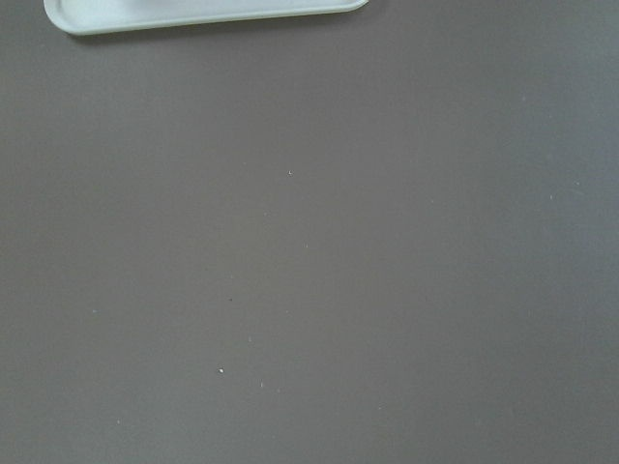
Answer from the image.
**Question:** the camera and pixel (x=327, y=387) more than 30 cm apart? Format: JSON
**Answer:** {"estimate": true}

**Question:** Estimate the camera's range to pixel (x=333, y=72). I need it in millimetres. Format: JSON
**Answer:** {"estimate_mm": 396}

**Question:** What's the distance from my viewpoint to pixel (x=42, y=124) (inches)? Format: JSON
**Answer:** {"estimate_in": 16.2}

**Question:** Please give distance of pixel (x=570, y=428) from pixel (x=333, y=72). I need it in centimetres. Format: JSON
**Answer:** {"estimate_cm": 35.9}

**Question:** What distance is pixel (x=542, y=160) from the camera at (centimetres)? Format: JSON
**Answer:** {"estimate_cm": 38.0}

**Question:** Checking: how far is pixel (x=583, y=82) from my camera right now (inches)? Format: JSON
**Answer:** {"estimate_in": 15.0}

